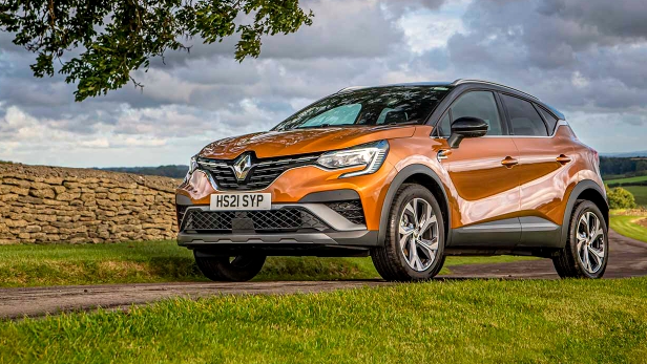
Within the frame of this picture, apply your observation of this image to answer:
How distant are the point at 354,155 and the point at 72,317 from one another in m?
3.02

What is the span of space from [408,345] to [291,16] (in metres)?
15.3

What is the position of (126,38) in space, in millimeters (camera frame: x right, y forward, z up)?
(-4806, 20568, 3514)

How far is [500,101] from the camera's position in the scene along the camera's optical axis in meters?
10.1

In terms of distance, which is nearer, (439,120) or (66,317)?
(66,317)

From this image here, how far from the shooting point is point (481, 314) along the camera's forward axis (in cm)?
722

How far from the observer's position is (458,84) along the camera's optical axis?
949cm

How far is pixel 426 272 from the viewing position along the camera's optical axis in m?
8.63

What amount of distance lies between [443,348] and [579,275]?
4983mm

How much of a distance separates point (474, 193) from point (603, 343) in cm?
236

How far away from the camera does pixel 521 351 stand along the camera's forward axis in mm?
6533

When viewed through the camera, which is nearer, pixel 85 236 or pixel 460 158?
pixel 460 158

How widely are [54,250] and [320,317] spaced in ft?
38.4

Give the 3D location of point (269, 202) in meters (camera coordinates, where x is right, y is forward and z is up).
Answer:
(-0.51, 7.95, -0.20)

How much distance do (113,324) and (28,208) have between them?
14.0 meters

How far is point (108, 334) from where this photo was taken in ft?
18.6

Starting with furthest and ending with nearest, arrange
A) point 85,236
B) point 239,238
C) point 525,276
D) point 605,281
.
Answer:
point 85,236 > point 525,276 > point 605,281 > point 239,238

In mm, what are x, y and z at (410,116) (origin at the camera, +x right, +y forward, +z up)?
(925, 8947, 695)

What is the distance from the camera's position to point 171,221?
873 inches

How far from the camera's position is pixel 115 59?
19.3 meters

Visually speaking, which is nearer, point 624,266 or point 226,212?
point 226,212

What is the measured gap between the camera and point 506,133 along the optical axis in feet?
32.4

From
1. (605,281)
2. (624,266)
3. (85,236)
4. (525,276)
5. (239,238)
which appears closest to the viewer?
(239,238)
